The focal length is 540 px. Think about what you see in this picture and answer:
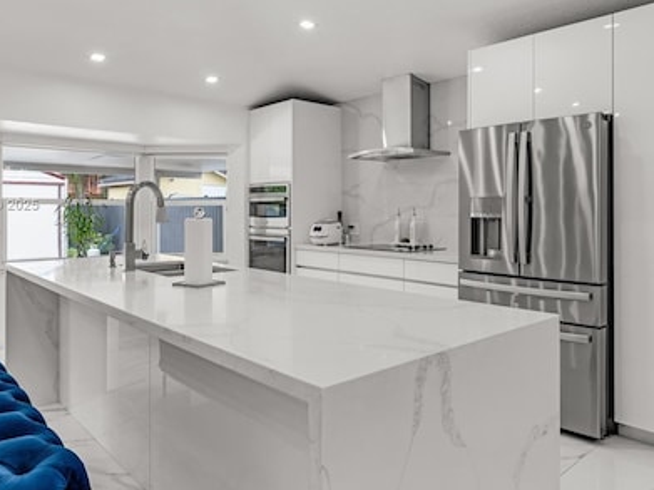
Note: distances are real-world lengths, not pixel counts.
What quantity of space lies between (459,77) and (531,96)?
1389 mm

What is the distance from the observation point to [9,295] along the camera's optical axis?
121 inches

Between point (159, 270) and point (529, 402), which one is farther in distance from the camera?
point (159, 270)

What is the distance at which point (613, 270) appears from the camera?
2820mm

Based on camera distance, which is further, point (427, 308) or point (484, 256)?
point (484, 256)

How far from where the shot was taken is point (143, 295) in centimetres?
192

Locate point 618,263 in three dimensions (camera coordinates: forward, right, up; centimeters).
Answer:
(280, 155, -10)

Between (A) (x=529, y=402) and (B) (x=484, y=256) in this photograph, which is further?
(B) (x=484, y=256)

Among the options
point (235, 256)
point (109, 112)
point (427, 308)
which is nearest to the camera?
point (427, 308)

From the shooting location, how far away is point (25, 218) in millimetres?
4951

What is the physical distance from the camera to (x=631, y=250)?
2.74 metres

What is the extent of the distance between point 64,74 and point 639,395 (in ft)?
14.8

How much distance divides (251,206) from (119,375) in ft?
10.5

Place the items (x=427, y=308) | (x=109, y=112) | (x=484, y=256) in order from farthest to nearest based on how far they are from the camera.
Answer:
(x=109, y=112) > (x=484, y=256) > (x=427, y=308)

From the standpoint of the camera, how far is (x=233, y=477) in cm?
157

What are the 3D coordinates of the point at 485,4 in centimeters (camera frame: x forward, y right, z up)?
(294, 91, 137)

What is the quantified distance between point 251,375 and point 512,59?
277cm

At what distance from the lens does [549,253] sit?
114 inches

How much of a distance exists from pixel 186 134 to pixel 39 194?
4.61ft

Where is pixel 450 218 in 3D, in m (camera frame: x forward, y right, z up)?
(4.52, 1.06, 0.23)

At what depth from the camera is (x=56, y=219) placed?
515 centimetres

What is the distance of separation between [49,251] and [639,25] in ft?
16.4

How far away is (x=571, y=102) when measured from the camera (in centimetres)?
292
